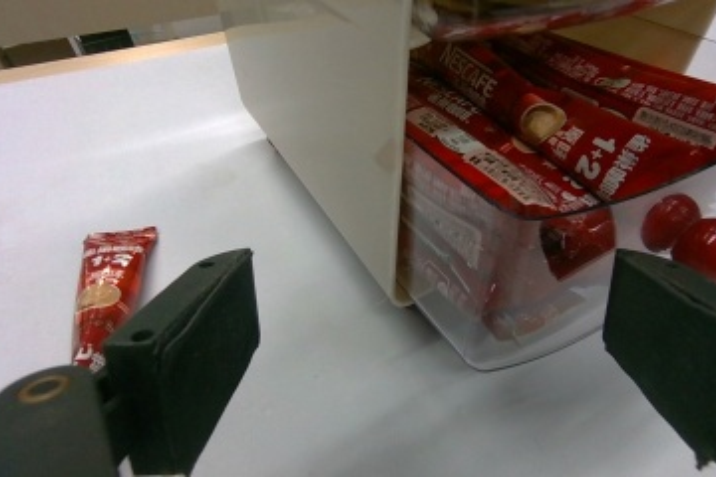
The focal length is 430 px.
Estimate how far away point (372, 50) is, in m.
0.095
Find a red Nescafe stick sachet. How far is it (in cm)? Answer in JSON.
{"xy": [116, 251], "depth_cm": 16.9}
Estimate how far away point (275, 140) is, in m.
0.200
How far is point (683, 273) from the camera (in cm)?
8.2
